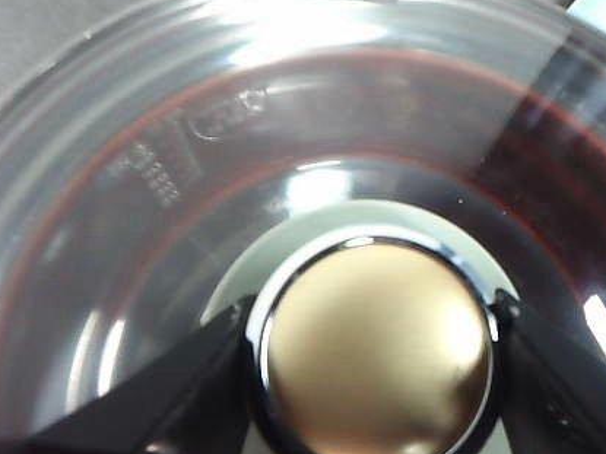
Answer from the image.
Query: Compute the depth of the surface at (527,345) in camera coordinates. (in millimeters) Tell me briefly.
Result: 103 mm, roughly.
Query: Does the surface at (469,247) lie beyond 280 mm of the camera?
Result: no
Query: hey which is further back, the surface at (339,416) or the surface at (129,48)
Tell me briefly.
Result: It would be the surface at (129,48).
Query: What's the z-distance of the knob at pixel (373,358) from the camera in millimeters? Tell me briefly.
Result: Maybe 105 mm.
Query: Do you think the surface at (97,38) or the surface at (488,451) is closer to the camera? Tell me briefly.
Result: The surface at (488,451) is the nearer one.
